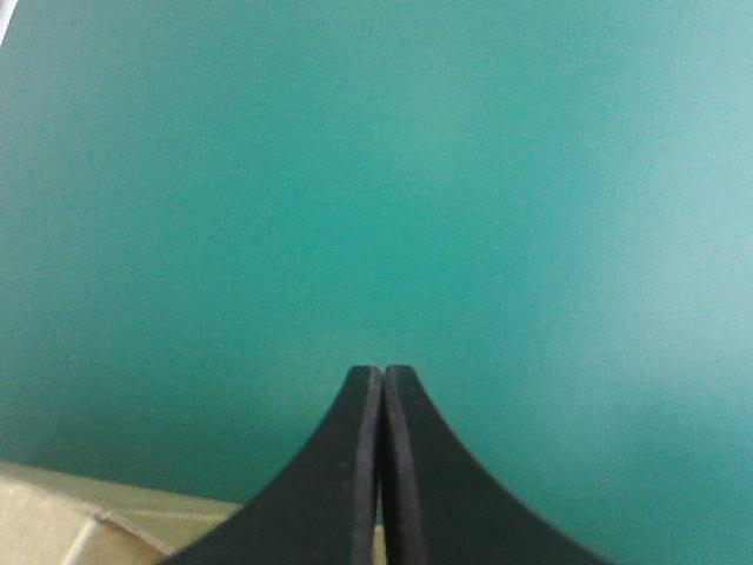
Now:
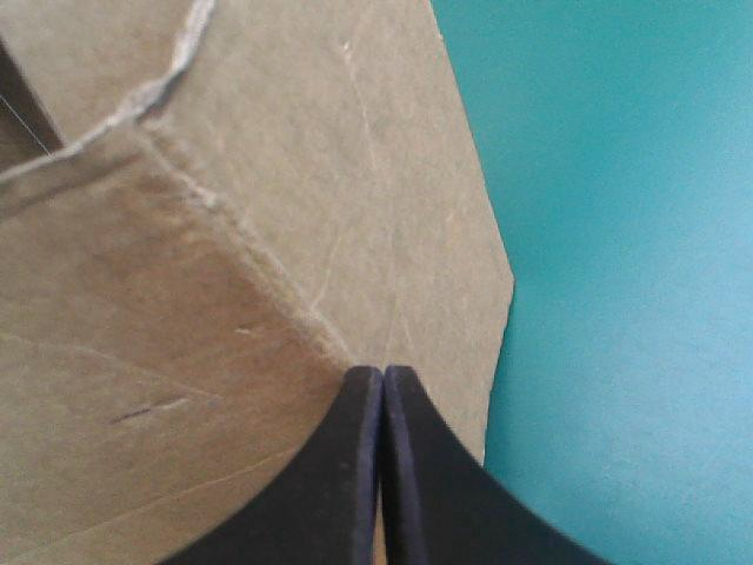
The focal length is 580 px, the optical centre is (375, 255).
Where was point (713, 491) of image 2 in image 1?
out of view
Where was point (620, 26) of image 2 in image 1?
[479, 258]
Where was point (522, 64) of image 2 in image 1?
[406, 301]
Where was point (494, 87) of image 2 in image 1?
[387, 328]
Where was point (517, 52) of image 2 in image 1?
[398, 288]
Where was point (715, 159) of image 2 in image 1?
[585, 407]
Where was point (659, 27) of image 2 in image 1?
[512, 259]
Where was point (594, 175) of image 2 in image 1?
[489, 426]
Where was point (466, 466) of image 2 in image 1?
on the gripper
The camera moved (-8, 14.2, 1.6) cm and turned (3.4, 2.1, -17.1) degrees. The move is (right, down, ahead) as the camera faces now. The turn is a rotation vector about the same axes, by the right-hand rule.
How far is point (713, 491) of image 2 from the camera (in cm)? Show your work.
Match in image 1: out of view, so can't triangulate
Estimated depth ≈ 19.1 cm
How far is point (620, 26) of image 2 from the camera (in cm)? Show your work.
Match in image 1: (479, 258)
Lens distortion: small
With the camera's turn undone = (479, 258) rotated by (-3.4, -2.1, 17.1) degrees = (447, 319)
Shift in y = 319 − 26 = 293 px
Pixels from centre = 319 − 255 = 64 px
Depth = (focal length × move down − pixels from centre × move ahead) ÷ shift = (580 × 14.2 − 64 × 1.6) ÷ 293 = (8236 − 102.4) ÷ 293 = 8133.6 ÷ 293 = 27.8 cm
